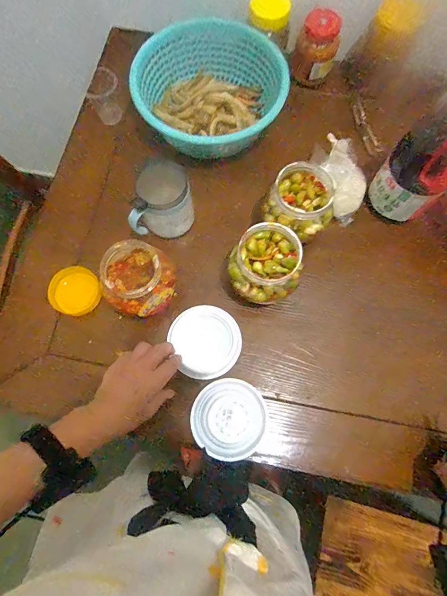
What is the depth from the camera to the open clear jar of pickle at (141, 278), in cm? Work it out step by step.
Edge pixels: (137, 239), (137, 317)
Actual size across the line of sight ≈ 11.0 cm
Size in pixels = 317 − 239 = 78 px
Focal length ≈ 340 px
Distance = focal length × actual size ÷ size in pixels = 340 × 11.0 ÷ 78 = 47.9 cm
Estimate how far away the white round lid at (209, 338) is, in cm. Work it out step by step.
Edge pixels: (166, 341), (242, 341)
Actual size across the line of sight ≈ 11.3 cm
Size in pixels = 242 − 166 = 76 px
Distance = focal length × actual size ÷ size in pixels = 340 × 11.3 ÷ 76 = 50.6 cm
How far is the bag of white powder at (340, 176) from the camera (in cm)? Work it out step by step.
Edge pixels: (316, 144), (349, 223)
Actual size across the line of sight ≈ 14.7 cm
Size in pixels = √((349 − 316)² + (223 − 144)²) = 86 px
Distance = focal length × actual size ÷ size in pixels = 340 × 14.7 ÷ 86 = 58.1 cm
